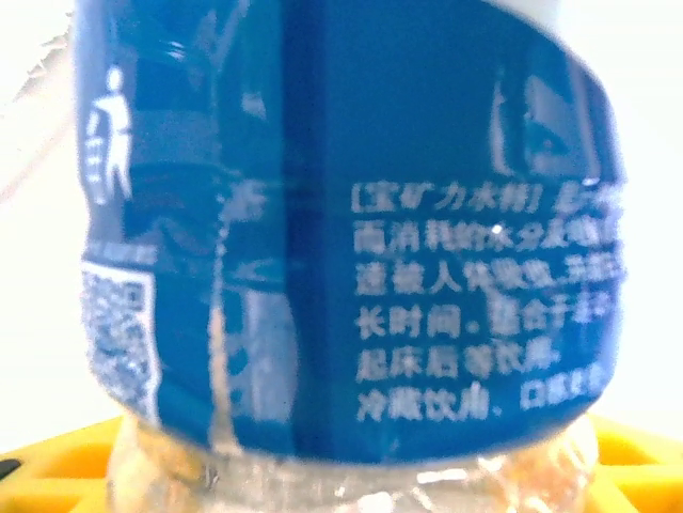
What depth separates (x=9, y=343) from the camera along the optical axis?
98mm

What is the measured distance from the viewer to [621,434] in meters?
0.070

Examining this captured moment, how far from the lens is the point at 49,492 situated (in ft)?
0.196

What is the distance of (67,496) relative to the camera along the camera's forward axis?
5.9 cm

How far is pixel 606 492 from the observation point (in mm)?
54

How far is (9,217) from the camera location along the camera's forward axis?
9.4 centimetres

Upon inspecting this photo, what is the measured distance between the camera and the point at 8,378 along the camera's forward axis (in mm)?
99

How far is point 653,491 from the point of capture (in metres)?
0.058
